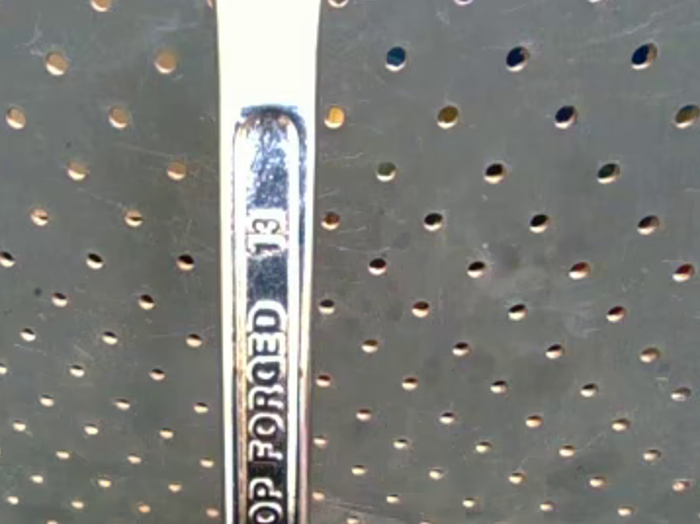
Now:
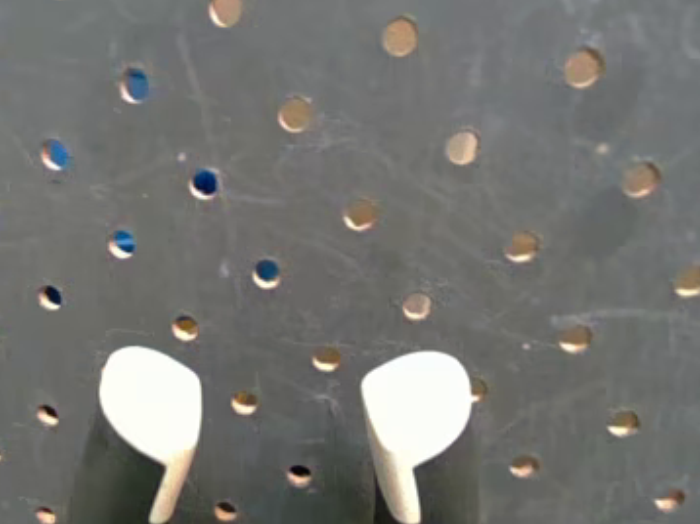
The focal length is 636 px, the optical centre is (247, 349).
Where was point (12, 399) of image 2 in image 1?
[688, 168]
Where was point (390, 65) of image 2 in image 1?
out of view
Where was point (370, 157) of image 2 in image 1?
out of view
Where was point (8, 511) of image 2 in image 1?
[646, 275]
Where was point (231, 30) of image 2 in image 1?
out of view
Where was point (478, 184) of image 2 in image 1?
out of view
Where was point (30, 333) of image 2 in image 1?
out of view
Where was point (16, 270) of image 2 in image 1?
out of view
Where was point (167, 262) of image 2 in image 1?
out of view
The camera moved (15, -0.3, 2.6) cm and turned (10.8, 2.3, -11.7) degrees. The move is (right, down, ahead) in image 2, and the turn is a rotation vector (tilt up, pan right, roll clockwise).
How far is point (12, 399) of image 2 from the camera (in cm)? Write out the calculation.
Same point in image 1: (688, 168)
Lens distortion: small
With the camera's turn undone = (688, 168) rotated by (-10.8, -2.3, 11.7) degrees = (657, 380)
Shift in x = 657 − 12 = 645 px
Pixels from centre = 657 − 247 = 410 px
Depth = (focal length × move right − pixels from centre × move ahead) ÷ shift = (636 × 15 − 410 × 2.6) ÷ 645 = (9540 − 1066) ÷ 645 = 8474 ÷ 645 = 13.1 cm
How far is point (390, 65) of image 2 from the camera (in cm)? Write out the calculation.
Same point in image 1: out of view, so can't triangulate
Estimated depth ≈ 9.5 cm
